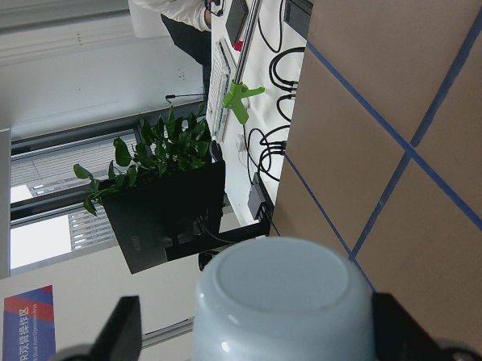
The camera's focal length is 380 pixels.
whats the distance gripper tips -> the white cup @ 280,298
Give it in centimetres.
4.4

